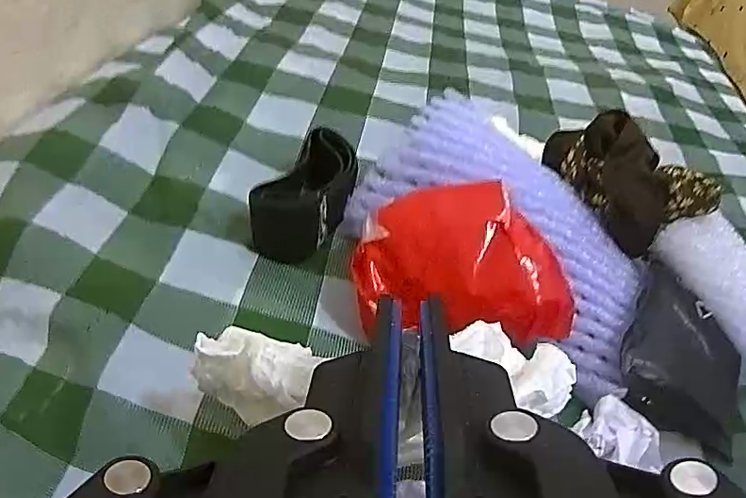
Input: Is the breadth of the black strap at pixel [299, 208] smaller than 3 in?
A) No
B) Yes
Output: B
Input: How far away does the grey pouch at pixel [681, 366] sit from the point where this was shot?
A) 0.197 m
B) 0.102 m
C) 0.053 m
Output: A
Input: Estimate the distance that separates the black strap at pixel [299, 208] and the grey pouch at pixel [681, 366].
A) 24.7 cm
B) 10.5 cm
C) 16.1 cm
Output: C
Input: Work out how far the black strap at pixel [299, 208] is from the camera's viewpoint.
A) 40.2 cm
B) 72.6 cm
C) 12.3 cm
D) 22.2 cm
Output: D
